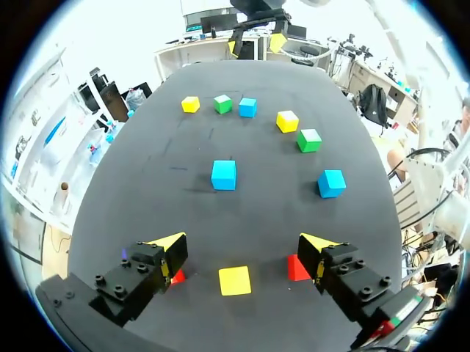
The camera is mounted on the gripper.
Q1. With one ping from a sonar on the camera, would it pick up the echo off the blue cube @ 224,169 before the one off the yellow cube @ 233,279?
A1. no

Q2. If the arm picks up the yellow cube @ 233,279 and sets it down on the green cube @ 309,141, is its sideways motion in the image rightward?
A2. yes

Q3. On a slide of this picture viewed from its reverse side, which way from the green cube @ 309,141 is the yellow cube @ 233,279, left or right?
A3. right

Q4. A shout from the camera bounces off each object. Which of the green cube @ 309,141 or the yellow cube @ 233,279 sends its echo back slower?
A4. the green cube

